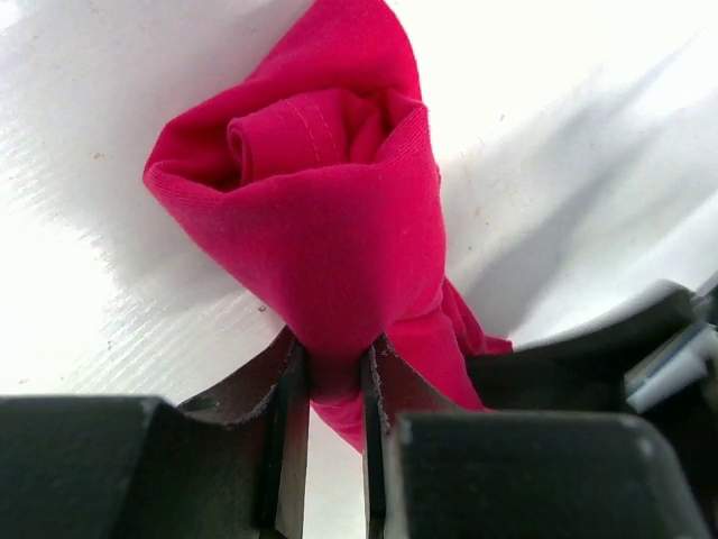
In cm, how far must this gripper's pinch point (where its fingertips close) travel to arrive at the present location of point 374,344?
3.7

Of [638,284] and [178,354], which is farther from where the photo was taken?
[638,284]

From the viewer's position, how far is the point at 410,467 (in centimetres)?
3.2

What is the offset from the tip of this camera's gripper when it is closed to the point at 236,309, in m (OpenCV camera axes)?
(-0.040, -0.004, 0.015)

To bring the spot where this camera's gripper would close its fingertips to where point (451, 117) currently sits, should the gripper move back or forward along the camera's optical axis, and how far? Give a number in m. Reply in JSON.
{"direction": "forward", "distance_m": 0.019}

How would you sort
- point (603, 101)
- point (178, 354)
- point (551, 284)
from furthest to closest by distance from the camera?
point (551, 284), point (603, 101), point (178, 354)

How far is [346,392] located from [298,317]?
0.029 metres

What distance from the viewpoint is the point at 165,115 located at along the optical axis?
0.399 ft

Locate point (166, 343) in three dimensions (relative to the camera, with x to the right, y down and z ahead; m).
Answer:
(-0.069, 0.025, 0.157)

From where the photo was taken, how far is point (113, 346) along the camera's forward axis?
14.8 cm

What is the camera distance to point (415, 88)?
131 millimetres

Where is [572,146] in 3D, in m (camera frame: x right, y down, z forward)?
(0.104, -0.061, 0.210)

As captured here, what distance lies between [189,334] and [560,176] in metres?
0.186

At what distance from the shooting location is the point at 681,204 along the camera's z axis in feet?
0.949

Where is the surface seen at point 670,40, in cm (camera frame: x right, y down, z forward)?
(14.8, -10.9, 20.6)

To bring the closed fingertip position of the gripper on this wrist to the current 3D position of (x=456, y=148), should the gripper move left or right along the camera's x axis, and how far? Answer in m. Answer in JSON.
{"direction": "right", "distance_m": 0.046}

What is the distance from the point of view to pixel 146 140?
0.401ft

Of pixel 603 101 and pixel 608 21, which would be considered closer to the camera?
pixel 608 21

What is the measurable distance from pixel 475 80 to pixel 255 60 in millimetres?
85

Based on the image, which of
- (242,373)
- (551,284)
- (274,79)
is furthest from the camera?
(551,284)

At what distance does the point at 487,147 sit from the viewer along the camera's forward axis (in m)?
0.185

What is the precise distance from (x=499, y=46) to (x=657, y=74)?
0.353 feet

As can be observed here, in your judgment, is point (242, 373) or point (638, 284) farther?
point (638, 284)

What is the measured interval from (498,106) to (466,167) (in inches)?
1.07

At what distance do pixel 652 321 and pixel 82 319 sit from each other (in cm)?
20.9

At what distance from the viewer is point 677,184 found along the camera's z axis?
273mm

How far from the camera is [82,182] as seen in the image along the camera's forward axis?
12.0 cm
